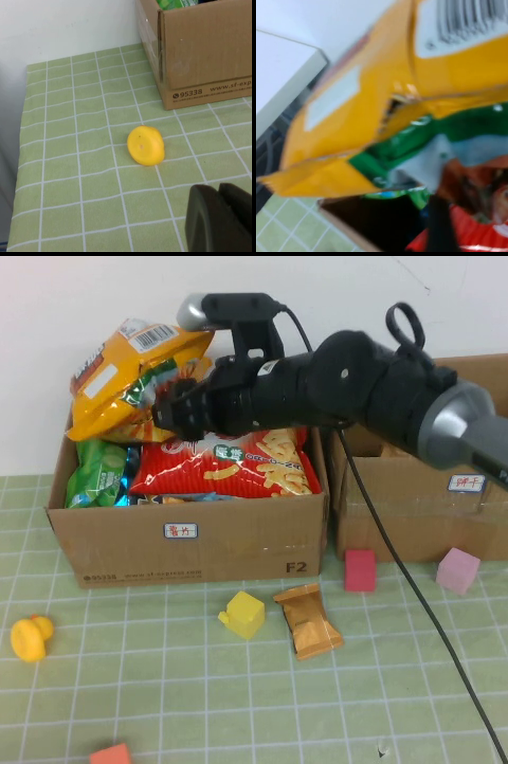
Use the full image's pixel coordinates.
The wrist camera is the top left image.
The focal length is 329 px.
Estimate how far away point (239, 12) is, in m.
0.387
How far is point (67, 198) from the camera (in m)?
0.409
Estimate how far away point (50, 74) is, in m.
0.658
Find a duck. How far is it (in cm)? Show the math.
Location: (146, 146)
Edge pixels: (146, 126), (146, 165)
Size in pixels = 165 - 126 = 39 px
True size: about 5.0 cm
Distance = focal length * true size / size in pixels = 329 * 5.0 / 39 = 42.2 cm
